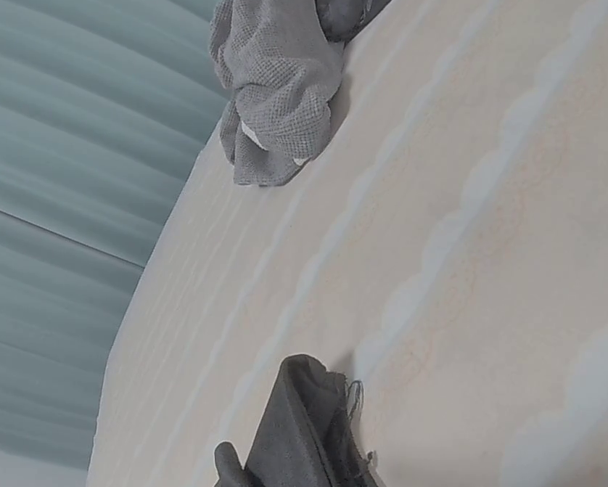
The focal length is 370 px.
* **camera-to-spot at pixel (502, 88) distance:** 0.15 m
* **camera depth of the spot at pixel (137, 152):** 1.43 m
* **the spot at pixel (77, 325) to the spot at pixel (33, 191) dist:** 0.67 m
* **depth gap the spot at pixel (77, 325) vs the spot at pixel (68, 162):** 0.28 m
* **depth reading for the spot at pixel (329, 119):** 0.28 m
